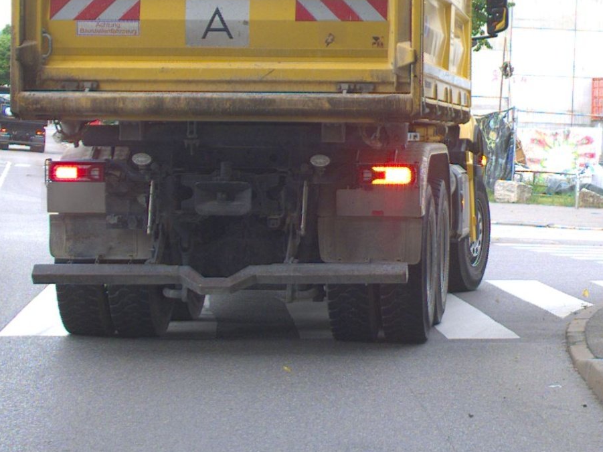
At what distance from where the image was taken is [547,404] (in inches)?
469

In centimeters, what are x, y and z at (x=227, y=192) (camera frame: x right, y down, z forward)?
(-46, -21, 1426)

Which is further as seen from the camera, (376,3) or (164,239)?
(164,239)

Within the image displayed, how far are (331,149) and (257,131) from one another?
0.48 m

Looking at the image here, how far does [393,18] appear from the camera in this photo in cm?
1383

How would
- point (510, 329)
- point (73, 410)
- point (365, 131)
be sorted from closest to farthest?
point (73, 410) < point (365, 131) < point (510, 329)

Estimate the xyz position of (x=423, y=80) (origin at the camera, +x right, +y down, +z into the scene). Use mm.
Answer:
(736, -871, 13769)

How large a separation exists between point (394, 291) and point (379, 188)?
82cm

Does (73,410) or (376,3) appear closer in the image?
(73,410)

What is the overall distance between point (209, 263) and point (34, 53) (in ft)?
6.48

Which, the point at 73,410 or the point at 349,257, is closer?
the point at 73,410

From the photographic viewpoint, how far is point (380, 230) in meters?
14.6

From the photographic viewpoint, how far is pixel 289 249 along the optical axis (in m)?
15.1

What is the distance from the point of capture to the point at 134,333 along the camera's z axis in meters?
15.1

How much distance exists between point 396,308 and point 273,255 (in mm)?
885

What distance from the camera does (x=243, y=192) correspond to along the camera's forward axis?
1421cm

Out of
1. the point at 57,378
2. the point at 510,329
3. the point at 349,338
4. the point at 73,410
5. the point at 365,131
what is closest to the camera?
the point at 73,410

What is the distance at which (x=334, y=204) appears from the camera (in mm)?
14694

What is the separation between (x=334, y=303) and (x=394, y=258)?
831 mm

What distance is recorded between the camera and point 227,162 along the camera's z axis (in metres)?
14.6

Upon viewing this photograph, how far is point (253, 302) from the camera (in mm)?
18553

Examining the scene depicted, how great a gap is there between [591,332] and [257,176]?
2.90 meters

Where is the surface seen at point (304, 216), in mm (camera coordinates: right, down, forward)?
(19, -60, 14392)
